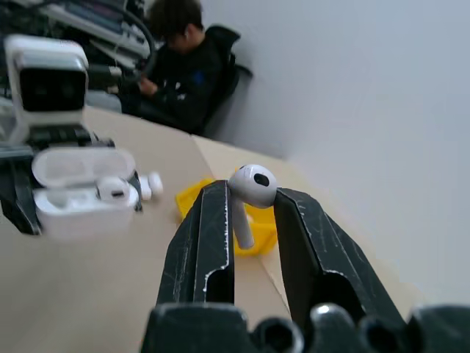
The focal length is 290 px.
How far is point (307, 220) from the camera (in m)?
0.071
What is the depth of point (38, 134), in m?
0.200
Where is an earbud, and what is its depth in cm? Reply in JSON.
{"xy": [113, 189], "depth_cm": 16.4}
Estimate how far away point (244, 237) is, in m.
0.115
